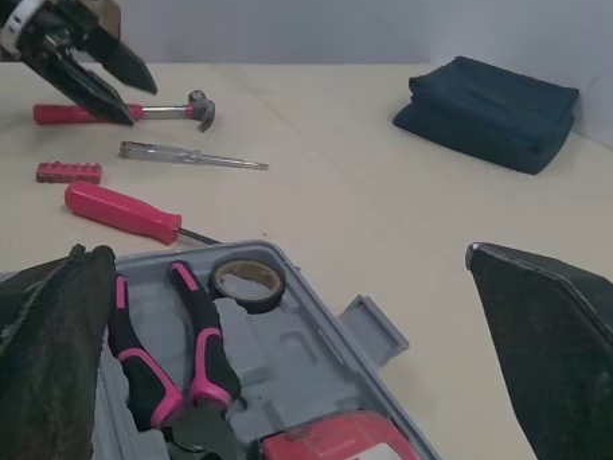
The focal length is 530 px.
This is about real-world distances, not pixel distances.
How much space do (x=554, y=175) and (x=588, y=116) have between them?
0.165 metres

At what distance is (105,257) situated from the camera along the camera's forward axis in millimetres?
94

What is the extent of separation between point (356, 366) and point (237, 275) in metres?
0.089

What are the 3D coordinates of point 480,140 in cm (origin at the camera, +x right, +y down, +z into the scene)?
(18.1, -9.4, 56.6)

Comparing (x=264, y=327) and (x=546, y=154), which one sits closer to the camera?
(x=264, y=327)

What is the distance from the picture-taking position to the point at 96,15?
15.70 inches

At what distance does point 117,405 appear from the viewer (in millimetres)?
214

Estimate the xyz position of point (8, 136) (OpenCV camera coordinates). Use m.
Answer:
(-0.253, -0.079, 0.421)

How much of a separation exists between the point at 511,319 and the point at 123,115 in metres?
0.387

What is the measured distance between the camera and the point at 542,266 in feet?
0.272

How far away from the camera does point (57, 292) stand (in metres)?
0.071

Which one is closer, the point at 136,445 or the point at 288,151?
the point at 136,445

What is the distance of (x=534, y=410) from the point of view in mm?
83

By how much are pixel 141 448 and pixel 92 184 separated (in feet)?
0.693

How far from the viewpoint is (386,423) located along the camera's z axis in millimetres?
232

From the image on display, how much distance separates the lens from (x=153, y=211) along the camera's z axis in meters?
0.348

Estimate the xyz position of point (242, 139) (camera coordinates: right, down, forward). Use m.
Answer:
(-0.063, -0.088, 0.506)

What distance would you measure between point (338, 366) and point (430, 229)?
190 millimetres

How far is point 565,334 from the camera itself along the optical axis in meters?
0.075

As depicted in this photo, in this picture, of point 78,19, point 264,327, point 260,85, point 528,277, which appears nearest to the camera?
point 528,277

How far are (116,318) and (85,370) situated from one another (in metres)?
0.182

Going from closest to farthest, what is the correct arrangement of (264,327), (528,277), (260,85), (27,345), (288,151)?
(27,345)
(528,277)
(264,327)
(288,151)
(260,85)

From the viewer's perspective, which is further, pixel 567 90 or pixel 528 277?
pixel 567 90
